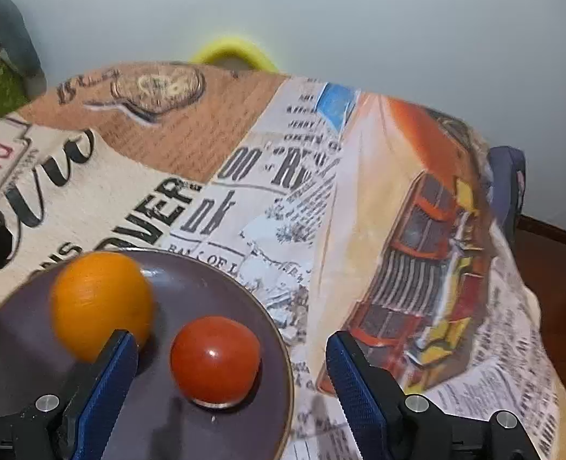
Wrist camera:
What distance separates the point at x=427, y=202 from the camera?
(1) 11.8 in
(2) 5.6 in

(1) 11.8 in

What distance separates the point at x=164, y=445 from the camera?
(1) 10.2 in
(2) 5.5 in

(2) 5.5 in

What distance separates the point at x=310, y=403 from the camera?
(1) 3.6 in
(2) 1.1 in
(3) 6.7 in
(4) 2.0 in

(3) 6.7 in

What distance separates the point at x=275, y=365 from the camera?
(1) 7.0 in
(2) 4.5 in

(1) 7.0 in

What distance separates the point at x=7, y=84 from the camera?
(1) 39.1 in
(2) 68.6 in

(1) 39.1 in

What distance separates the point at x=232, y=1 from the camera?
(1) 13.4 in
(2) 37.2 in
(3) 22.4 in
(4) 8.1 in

(2) 37.2 in

